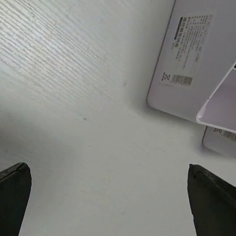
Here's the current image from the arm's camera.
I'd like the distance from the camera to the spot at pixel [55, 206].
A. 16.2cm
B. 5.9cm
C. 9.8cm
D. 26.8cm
D
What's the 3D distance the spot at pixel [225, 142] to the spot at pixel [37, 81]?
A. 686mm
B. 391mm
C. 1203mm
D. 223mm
D
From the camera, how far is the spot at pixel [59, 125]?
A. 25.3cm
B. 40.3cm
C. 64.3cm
A
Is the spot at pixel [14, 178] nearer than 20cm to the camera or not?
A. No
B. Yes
B
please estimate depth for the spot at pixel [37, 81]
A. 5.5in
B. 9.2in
B
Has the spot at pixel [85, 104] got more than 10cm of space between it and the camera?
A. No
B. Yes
B
